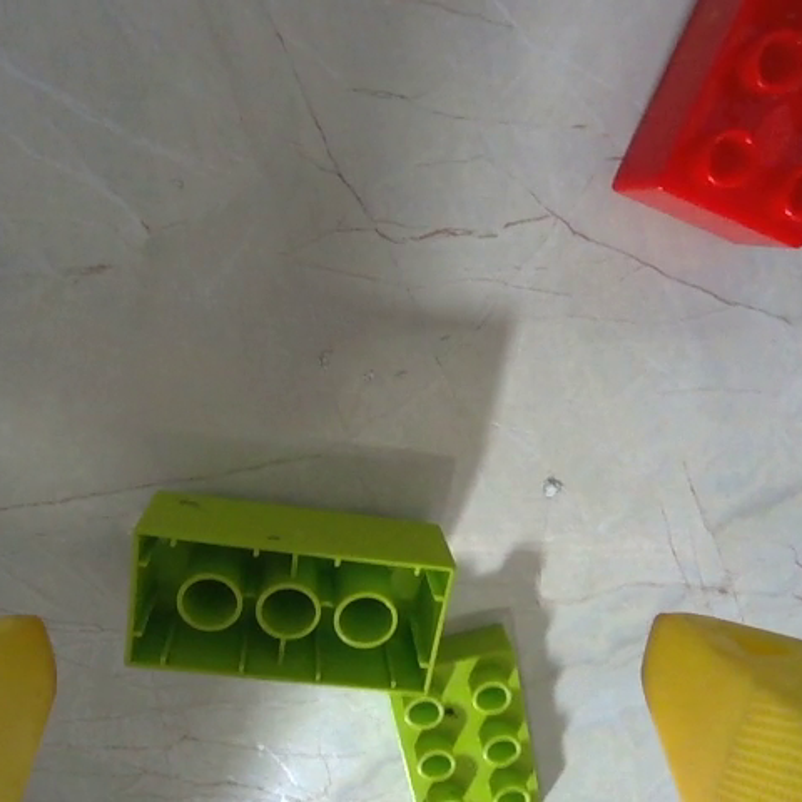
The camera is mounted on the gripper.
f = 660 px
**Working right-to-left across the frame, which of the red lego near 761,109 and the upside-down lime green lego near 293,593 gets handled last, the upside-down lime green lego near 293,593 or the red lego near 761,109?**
The upside-down lime green lego.

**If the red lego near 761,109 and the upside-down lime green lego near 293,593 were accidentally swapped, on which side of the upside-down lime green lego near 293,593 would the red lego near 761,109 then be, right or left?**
Left.

